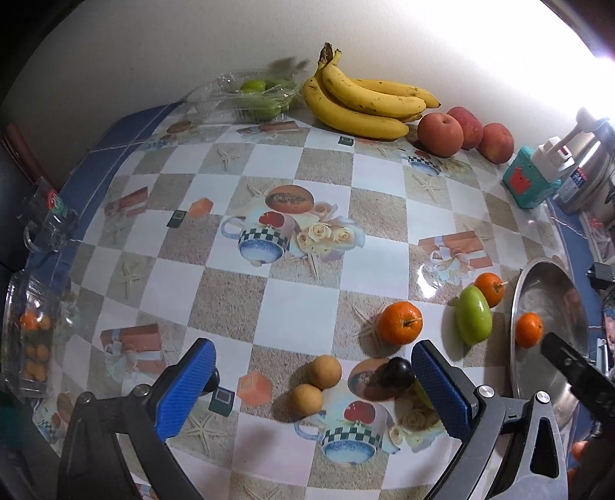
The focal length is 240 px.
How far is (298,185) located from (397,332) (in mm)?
185

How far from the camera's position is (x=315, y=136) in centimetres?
29.2

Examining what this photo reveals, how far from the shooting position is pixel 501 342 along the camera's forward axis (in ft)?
0.613

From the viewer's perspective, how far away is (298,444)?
0.508 ft

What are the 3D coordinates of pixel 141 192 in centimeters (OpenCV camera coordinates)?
(-23.7, -10.9, 25.5)

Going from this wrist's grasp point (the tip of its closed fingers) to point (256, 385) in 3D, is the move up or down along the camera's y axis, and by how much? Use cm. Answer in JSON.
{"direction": "down", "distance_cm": 6.0}

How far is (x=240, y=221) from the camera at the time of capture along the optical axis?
23.5 centimetres

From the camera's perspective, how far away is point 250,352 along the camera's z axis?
18.6 centimetres

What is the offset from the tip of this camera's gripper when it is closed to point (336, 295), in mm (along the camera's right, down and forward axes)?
(23, -14, 77)

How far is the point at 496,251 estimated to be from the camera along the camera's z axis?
229mm

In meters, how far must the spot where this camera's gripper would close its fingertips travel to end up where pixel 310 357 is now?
0.066

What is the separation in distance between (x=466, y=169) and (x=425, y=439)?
364 mm

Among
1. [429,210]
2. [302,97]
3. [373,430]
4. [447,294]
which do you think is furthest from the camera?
[302,97]

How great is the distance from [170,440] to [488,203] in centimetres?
47.2

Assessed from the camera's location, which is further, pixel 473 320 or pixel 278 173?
pixel 278 173

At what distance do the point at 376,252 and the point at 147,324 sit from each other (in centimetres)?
24.1

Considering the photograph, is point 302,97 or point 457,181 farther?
point 302,97

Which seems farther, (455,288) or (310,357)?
(455,288)

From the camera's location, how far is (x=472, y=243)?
0.232 m

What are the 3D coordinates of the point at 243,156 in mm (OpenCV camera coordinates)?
(-88, -150, 275)

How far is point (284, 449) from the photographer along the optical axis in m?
0.152

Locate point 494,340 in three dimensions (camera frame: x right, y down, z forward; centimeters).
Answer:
(19.5, 7.4, 18.8)

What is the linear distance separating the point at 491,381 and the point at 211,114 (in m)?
0.559

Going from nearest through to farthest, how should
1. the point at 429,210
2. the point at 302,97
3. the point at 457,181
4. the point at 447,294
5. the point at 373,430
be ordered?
1. the point at 373,430
2. the point at 447,294
3. the point at 429,210
4. the point at 457,181
5. the point at 302,97

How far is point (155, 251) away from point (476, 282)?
0.344 metres

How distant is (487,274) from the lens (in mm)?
191

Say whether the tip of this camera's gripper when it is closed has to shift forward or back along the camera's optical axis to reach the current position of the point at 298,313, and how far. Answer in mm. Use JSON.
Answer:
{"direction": "forward", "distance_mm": 70}
